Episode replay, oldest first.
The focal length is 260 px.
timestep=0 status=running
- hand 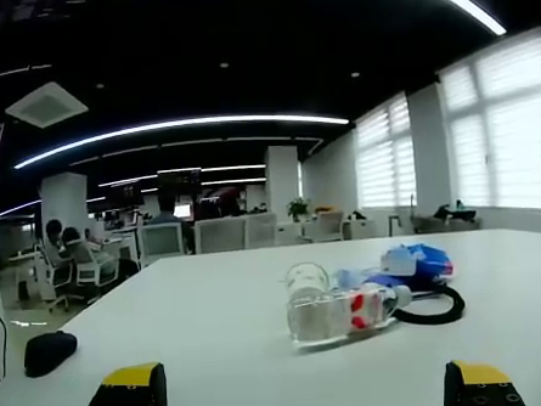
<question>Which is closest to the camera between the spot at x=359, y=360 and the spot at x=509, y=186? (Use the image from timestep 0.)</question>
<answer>The spot at x=359, y=360, I think.</answer>
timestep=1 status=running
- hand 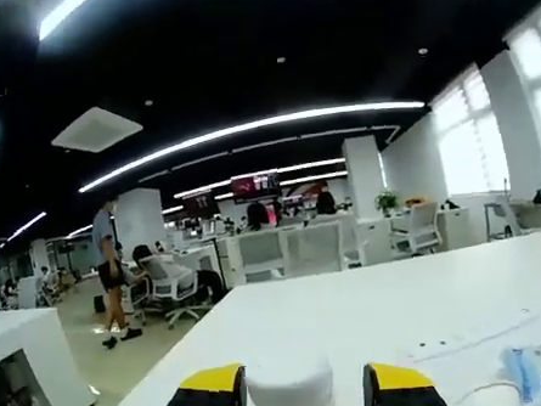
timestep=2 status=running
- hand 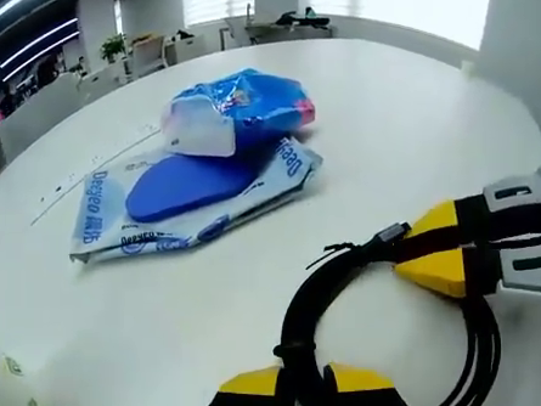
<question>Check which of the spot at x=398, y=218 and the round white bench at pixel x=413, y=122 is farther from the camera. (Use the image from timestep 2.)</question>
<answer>The more distant is the round white bench at pixel x=413, y=122.</answer>
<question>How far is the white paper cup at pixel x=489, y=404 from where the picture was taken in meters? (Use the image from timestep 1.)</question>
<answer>The depth is 0.09m.</answer>
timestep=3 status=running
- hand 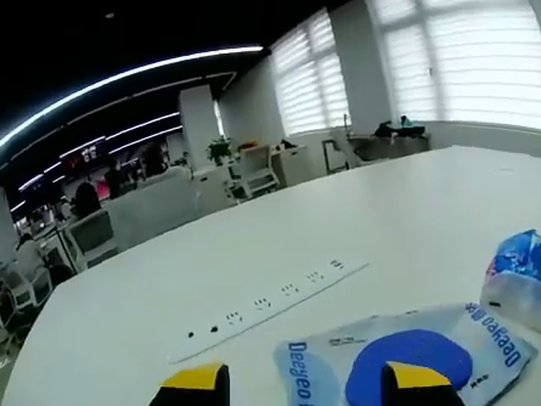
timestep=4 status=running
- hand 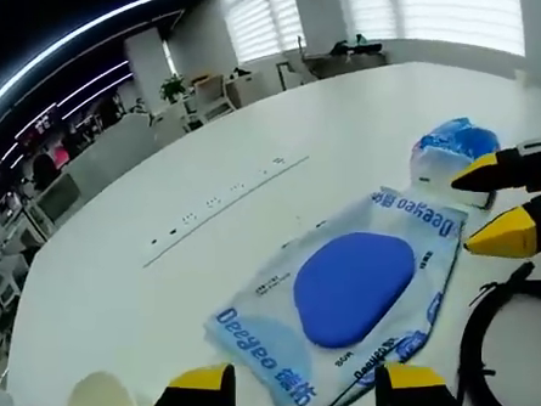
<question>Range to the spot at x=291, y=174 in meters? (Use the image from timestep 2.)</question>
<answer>The camera is 0.21m from the spot at x=291, y=174.</answer>
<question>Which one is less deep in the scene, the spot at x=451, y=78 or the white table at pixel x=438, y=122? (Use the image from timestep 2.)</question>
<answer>Closer: the white table at pixel x=438, y=122</answer>
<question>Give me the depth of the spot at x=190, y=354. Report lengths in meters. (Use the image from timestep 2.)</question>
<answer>I'd estimate 0.12m.</answer>
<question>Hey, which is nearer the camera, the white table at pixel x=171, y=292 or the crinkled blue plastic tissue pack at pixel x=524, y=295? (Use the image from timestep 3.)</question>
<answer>Looks like the crinkled blue plastic tissue pack.</answer>
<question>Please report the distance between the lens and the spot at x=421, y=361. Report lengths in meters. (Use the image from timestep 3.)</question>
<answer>The spot at x=421, y=361 sits about 0.15m away.</answer>
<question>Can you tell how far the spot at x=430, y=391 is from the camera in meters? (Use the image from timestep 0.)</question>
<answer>The camera is 0.14m from the spot at x=430, y=391.</answer>
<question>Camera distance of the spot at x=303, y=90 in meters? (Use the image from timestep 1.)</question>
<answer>Its depth is about 3.50m.</answer>
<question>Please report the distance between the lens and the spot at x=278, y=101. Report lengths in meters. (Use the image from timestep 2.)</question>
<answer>Around 0.25m.</answer>
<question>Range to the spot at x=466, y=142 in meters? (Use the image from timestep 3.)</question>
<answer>I'd estimate 1.68m.</answer>
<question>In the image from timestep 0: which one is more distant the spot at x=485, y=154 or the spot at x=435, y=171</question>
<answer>That would be the spot at x=435, y=171.</answer>
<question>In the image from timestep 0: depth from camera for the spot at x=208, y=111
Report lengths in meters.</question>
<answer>Maybe 4.19m.</answer>
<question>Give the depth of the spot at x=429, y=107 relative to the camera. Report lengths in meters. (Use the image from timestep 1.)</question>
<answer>4.06m from the camera.</answer>
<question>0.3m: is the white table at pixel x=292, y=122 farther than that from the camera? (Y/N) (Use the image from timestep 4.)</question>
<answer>Y.</answer>
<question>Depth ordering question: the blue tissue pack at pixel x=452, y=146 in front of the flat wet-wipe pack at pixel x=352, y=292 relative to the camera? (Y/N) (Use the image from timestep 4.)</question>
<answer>N.</answer>
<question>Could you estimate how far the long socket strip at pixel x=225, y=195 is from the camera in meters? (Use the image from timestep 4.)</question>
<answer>0.38m or so.</answer>
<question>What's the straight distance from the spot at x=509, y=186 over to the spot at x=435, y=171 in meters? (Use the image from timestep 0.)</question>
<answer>Roughly 1.15m in a straight line.</answer>
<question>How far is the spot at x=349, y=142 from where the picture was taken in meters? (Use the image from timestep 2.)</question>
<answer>Depth: 0.28m.</answer>
